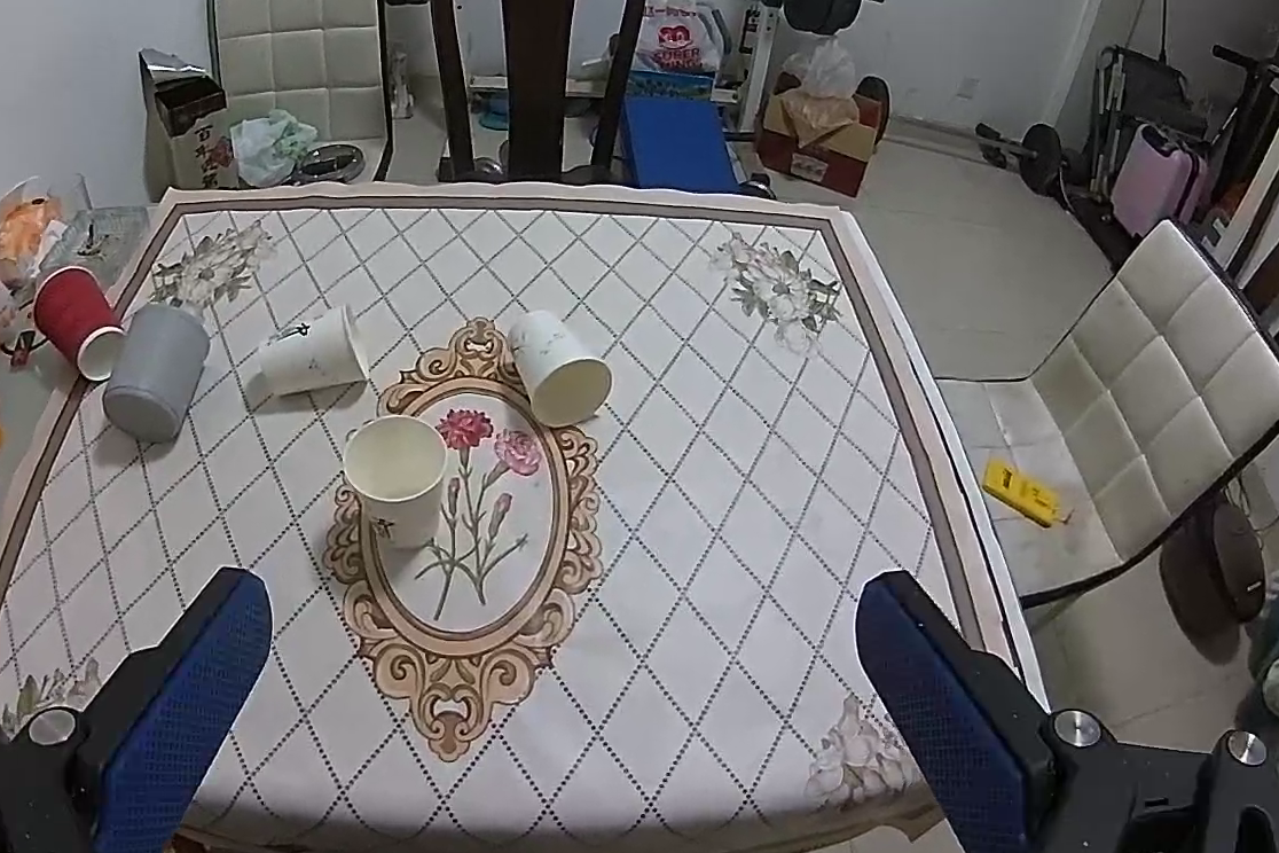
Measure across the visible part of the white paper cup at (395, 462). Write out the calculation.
Real span ≈ 9.4 cm
Opposite edges: (371, 420), (435, 532)
Apparent span = √((435 − 371)² + (532 − 420)²) = 129 px
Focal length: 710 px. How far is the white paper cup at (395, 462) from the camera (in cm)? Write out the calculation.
Distance = focal length × real span ÷ apparent span = 710 × 9.4 ÷ 129 = 51.7 cm
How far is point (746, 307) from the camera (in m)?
0.737
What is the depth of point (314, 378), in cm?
59.8
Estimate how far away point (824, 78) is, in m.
2.068
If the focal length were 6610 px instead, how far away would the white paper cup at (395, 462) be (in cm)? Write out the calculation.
Distance = focal length × real span ÷ apparent span = 6610 × 9.4 ÷ 129 = 481.7 cm
